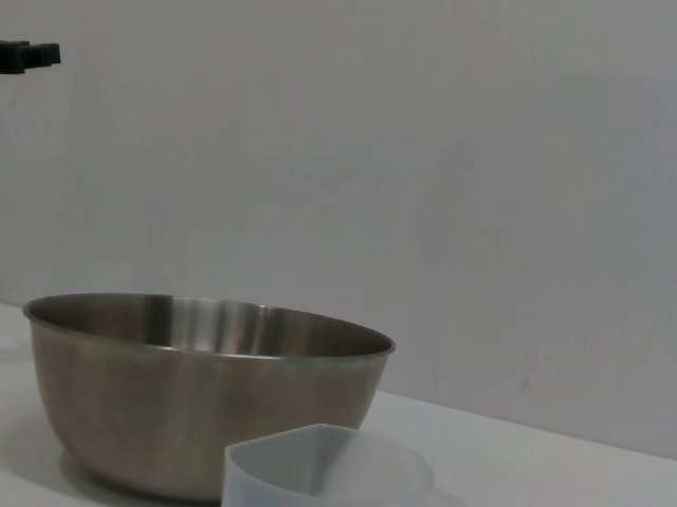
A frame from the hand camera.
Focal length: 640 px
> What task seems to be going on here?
It looks like a robot is getting ready to handle or pour between containers on a white surface.
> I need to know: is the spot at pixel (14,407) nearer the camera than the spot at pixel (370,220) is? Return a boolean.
True
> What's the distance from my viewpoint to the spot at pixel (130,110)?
76.3 cm.
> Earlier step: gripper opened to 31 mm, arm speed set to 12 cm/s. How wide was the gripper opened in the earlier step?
31 mm
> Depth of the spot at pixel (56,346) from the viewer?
32.8 cm.
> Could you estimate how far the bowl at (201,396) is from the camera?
31.4 cm.
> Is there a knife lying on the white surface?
No, no knife can be seen on the surface.
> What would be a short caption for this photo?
Metal bowl and translucent plastic container
